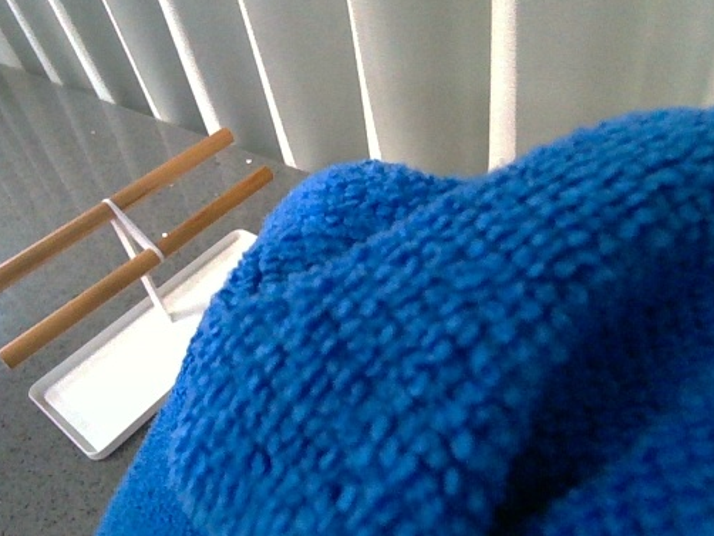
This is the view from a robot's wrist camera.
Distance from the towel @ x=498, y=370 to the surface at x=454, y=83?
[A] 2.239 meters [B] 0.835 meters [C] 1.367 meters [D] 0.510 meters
[D]
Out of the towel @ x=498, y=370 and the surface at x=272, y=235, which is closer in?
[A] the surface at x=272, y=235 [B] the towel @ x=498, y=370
[B]
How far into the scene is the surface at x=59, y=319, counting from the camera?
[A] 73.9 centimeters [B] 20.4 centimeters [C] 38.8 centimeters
[C]
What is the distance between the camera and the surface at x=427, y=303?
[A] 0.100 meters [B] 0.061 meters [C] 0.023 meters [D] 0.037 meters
[B]
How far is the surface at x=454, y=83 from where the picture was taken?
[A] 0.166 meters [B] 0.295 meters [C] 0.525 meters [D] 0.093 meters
[C]
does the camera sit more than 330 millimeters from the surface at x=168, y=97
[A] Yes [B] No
[A]
